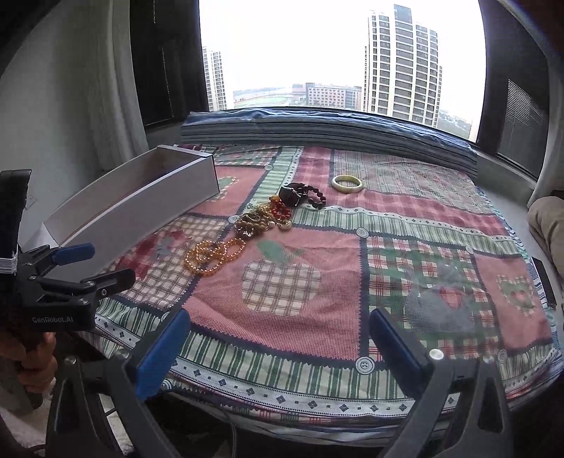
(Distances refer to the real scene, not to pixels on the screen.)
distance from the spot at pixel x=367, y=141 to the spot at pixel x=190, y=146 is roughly 663 millimeters
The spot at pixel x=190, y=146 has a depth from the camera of 752 millimeters.
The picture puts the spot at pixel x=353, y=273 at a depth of 300 millimeters.
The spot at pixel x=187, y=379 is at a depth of 198 millimeters.
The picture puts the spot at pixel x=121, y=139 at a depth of 730 millimeters.
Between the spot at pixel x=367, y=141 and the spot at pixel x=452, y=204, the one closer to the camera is the spot at pixel x=452, y=204.
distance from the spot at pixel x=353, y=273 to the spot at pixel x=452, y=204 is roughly 412 millimeters
